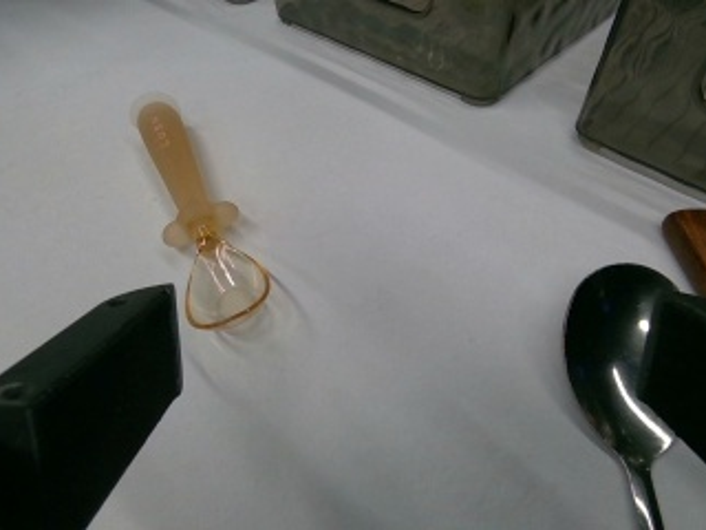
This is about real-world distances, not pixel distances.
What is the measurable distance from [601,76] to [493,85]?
1.85 inches

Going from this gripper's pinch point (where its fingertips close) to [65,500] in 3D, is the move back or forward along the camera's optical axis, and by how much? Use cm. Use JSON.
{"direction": "back", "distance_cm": 5.4}

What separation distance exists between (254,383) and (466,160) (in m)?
0.119

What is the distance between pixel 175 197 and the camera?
175 millimetres

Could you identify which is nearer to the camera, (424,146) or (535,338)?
(535,338)

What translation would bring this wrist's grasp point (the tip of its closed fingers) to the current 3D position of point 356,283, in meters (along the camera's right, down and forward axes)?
(-0.009, -0.002, 0.045)

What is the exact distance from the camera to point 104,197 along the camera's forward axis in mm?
191

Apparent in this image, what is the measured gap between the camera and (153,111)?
0.199 m

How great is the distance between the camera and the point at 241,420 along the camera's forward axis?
0.131 metres

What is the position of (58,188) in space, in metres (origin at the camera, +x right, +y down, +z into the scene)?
(-0.121, -0.031, 0.196)

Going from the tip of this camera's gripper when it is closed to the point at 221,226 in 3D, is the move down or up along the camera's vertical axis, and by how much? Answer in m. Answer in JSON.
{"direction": "up", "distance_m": 0.022}

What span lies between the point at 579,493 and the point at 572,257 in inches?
2.97

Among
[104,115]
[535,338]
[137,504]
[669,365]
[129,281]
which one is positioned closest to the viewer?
[669,365]

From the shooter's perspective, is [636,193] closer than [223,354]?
No

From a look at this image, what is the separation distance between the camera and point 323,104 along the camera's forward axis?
0.730 ft

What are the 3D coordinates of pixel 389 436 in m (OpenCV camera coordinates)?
(0.010, 0.045, 0.126)

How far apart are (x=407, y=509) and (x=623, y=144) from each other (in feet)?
0.507

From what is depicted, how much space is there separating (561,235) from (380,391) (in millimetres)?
85

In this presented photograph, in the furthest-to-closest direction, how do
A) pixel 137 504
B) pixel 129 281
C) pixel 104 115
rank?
pixel 104 115 → pixel 129 281 → pixel 137 504

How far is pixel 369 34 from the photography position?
0.771ft

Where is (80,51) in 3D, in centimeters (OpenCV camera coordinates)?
(-15.4, -12.1, 27.1)

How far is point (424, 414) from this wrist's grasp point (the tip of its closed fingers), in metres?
0.036

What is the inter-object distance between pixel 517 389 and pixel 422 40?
160 millimetres

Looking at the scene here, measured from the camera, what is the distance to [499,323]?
14.4cm

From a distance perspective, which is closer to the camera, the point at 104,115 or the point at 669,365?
the point at 669,365

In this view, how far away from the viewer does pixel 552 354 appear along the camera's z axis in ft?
0.449

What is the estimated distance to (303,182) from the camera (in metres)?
0.190
